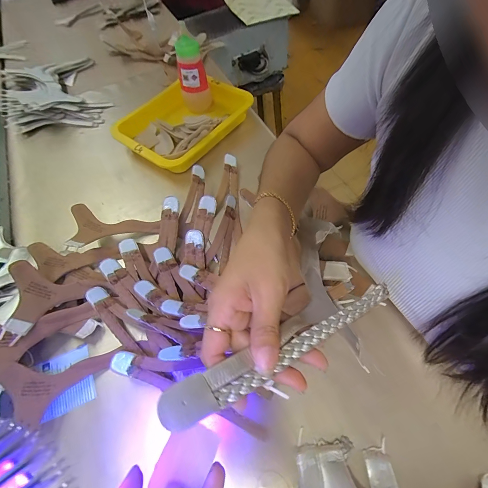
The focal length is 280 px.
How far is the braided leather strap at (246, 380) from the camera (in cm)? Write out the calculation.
Edge pixels: (158, 418), (387, 292)
Real span ≈ 19.7 cm
Span in pixels = sqrt((387 - 158)^2 + (418 - 292)^2) = 261 px
Distance from the camera = focal length * real span / span in pixels = 280 * 19.7 / 261 = 21.1 cm
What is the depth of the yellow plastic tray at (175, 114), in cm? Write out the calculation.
Edge pixels: (110, 130), (253, 97)
Real span ≈ 30.6 cm
Span in pixels = sqrt((253 - 110)^2 + (130 - 97)^2) = 147 px
Distance from the camera = focal length * real span / span in pixels = 280 * 30.6 / 147 = 58.3 cm
